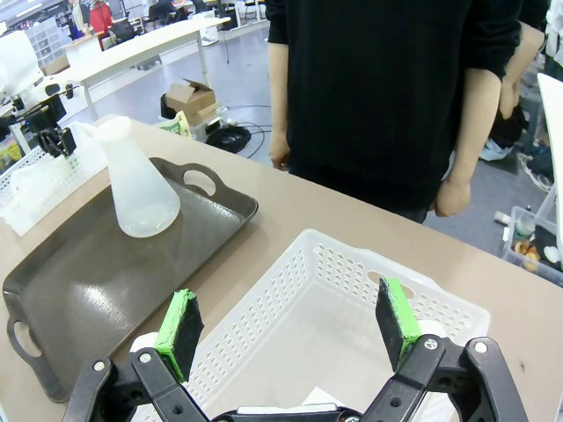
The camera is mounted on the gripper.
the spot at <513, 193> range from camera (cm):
160.4
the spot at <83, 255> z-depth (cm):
44.4
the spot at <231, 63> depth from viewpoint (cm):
364.6
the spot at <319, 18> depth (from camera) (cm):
41.3
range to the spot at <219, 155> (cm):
59.7
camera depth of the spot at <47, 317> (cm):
36.4
